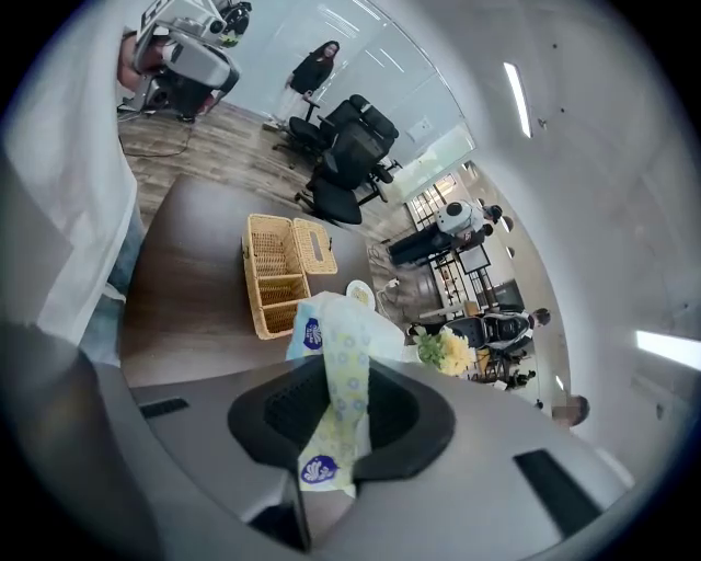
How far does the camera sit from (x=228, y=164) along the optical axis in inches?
50.68

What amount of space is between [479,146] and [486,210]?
2.707m

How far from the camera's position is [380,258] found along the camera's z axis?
2.361 meters

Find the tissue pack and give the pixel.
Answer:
(330, 368)

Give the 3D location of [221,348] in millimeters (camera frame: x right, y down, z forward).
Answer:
(-283, 165, 309)

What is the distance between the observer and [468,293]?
123.70 inches

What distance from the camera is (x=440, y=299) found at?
3408mm

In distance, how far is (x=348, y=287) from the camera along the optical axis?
25.05 inches

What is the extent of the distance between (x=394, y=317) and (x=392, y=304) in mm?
176

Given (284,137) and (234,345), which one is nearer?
(234,345)

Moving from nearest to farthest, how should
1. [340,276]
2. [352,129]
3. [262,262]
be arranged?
1. [262,262]
2. [340,276]
3. [352,129]

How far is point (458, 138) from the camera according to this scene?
8.175 feet

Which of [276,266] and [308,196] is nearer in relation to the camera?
[276,266]

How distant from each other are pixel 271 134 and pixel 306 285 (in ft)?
9.115

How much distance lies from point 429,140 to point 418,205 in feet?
5.965

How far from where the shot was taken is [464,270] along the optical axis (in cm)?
237.5

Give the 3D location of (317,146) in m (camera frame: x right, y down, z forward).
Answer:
(-0.376, -1.677, 1.798)

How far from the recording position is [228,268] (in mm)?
381
